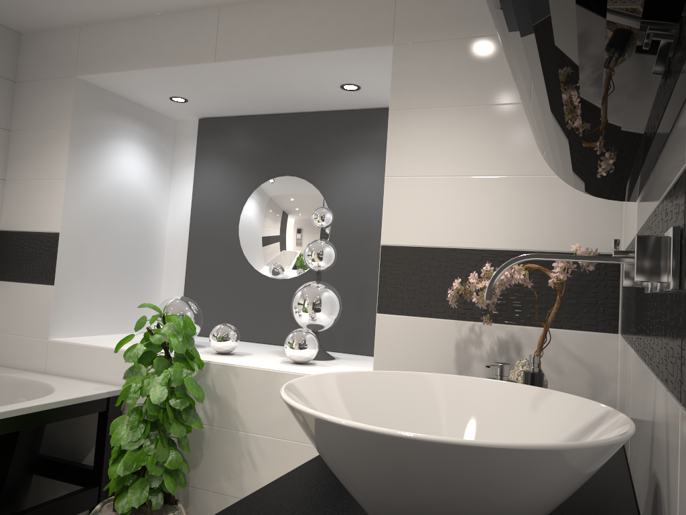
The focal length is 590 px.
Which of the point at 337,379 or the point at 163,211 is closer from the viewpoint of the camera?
the point at 337,379

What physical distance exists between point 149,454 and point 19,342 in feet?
4.15

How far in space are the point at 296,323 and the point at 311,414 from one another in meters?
2.65

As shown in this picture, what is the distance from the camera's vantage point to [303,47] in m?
2.66

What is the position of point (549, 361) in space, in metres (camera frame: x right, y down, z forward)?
(0.74, 0.45, 2.14)

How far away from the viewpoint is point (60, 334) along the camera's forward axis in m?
3.14

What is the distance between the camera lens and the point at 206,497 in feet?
8.62

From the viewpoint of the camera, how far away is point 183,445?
8.15 ft

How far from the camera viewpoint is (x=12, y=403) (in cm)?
290

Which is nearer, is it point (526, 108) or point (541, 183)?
point (526, 108)

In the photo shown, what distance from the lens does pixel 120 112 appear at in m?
3.49

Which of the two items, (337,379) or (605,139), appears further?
(337,379)

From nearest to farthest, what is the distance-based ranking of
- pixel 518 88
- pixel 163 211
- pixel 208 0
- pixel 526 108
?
1. pixel 518 88
2. pixel 526 108
3. pixel 208 0
4. pixel 163 211

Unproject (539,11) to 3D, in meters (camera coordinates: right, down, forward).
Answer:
(0.19, -0.22, 0.58)

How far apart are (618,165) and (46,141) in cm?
302

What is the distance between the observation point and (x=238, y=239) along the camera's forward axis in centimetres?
365

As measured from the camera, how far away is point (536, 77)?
0.80 metres

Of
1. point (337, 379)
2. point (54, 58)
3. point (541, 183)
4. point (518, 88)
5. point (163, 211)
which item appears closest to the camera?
point (518, 88)

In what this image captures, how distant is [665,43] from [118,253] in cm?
338

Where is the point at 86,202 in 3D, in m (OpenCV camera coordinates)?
(-1.42, -0.19, 3.28)

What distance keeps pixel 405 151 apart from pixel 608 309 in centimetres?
97

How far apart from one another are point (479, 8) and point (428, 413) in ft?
5.78

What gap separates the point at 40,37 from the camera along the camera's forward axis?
130 inches
